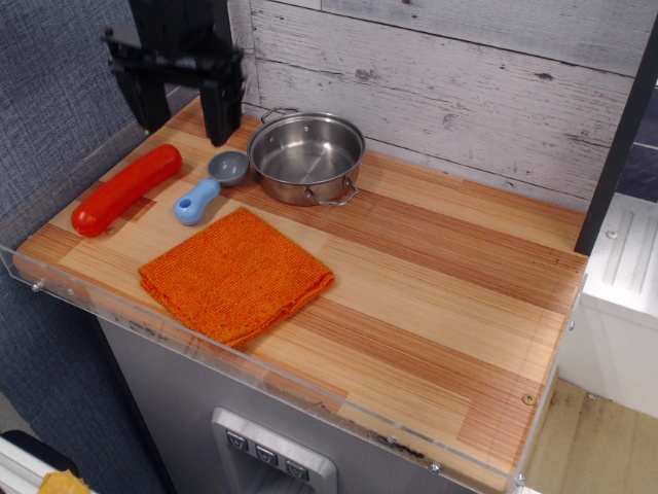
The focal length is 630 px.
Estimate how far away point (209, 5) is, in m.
0.396
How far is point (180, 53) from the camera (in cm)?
37.8
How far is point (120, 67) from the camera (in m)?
0.402
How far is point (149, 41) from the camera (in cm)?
38.0
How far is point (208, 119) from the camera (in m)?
0.401
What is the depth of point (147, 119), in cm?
43.0
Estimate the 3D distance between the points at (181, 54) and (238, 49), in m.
0.034
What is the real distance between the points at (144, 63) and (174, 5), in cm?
5.9
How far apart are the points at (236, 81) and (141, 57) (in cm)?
7.7
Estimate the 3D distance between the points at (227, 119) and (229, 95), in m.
0.028
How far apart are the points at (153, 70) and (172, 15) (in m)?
0.050
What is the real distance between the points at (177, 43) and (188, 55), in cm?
0.9
